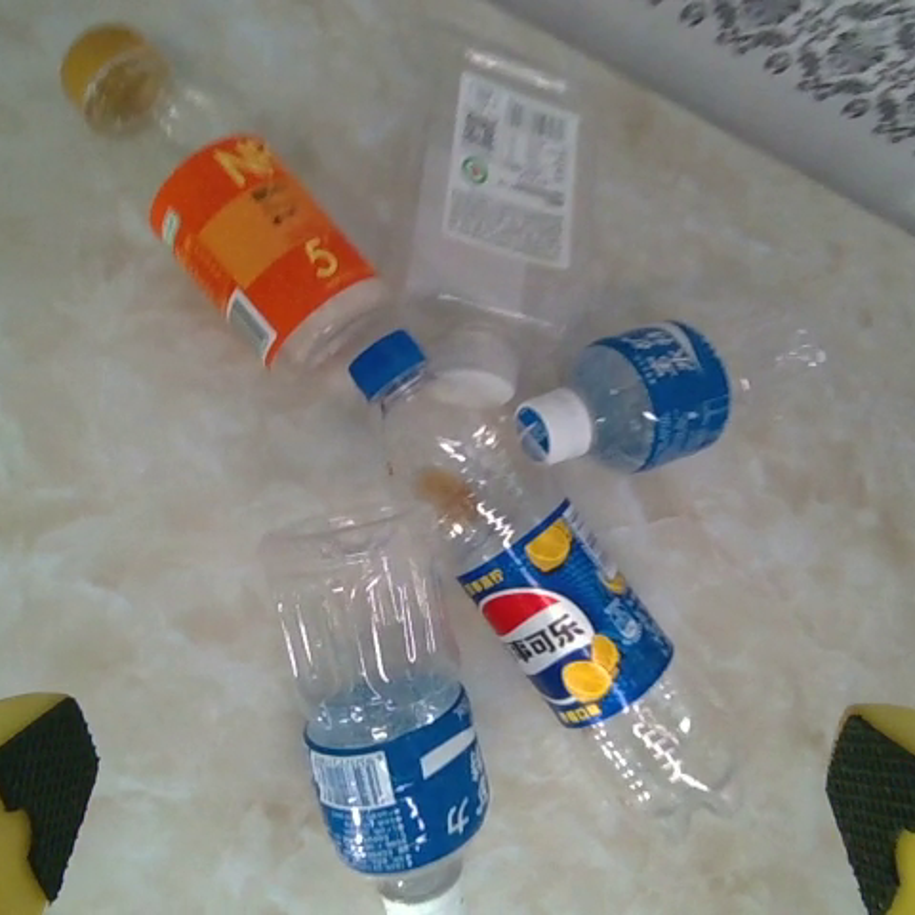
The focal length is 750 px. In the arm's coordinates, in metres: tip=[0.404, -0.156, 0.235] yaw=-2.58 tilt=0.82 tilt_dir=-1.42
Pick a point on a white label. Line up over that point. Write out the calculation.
White label: pixel (509, 191)
Spot straight below the gripper: (232, 696)
Gap right in the picture ≈ 0.093 m
Gap up in the picture ≈ 0.215 m
Picture right, in the arm's axes = (cos(yaw), sin(yaw)) = (cos(-2.58), sin(-2.58)) = (-0.846, -0.533)
Picture up, in the arm's axes = (-sin(yaw), cos(yaw)) = (0.533, -0.846)
Move = gap right × picture right + gap up × picture up = 0.093 × (-0.846, -0.533) + 0.215 × (0.533, -0.846) = (0.036, -0.231) m
New position = tip + move = (0.404, -0.156) + (0.036, -0.231) = (0.440, -0.387) m
Length of the move = √(0.036² + (-0.231)²) = 0.234 m
Lined up already (within 0.02 m)? 0.234 ≥ 0.02, so no
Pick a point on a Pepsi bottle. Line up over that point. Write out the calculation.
Pepsi bottle: pixel (551, 618)
Spot straight below the gripper: (232, 696)
Gap right in the picture ≈ 0.108 m
Gap up in the picture ≈ 0.030 m
Picture right, in the arm's axes = (cos(yaw), sin(yaw)) = (cos(-2.58), sin(-2.58)) = (-0.846, -0.533)
Picture up, in the arm's axes = (-sin(yaw), cos(yaw)) = (0.533, -0.846)
Move = gap right × picture right + gap up × picture up = 0.108 × (-0.846, -0.533) + 0.030 × (0.533, -0.846) = (-0.075, -0.083) m
New position = tip + move = (0.404, -0.156) + (-0.075, -0.083) = (0.329, -0.239) m
Length of the move = √((-0.075)² + (-0.083)²) = 0.112 m
Lined up already (within 0.02 m)? 0.112 ≥ 0.02, so no
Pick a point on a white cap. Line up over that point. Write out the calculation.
White cap: pixel (559, 426)
Spot straight below the gripper: (232, 696)
Gap right in the picture ≈ 0.118 m
Gap up in the picture ≈ 0.111 m
Picture right, in the arm's axes = (cos(yaw), sin(yaw)) = (cos(-2.58), sin(-2.58)) = (-0.846, -0.533)
Picture up, in the arm's axes = (-sin(yaw), cos(yaw)) = (0.533, -0.846)
Move = gap right × picture right + gap up × picture up = 0.118 × (-0.846, -0.533) + 0.111 × (0.533, -0.846) = (-0.041, -0.157) m
New position = tip + move = (0.404, -0.156) + (-0.041, -0.157) = (0.363, -0.313) m
Length of the move = √((-0.041)² + (-0.157)²) = 0.162 m
Lined up already (within 0.02 m)? 0.162 ≥ 0.02, so no
